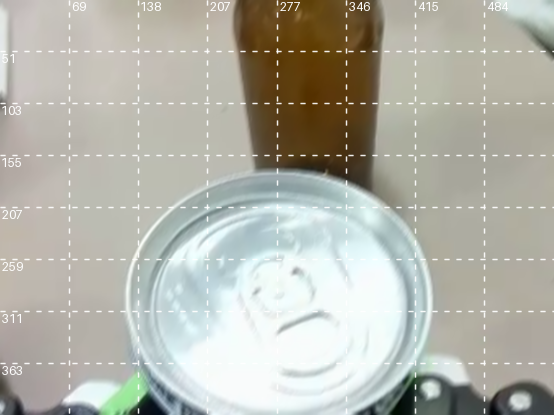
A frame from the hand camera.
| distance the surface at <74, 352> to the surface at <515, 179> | 224 mm |
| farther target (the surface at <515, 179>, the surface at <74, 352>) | The surface at <515, 179> |
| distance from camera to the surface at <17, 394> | 230 mm |
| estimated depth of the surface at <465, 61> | 337 mm |
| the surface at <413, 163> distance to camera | 291 mm |
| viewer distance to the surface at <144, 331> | 105 mm |
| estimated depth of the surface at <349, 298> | 108 mm |
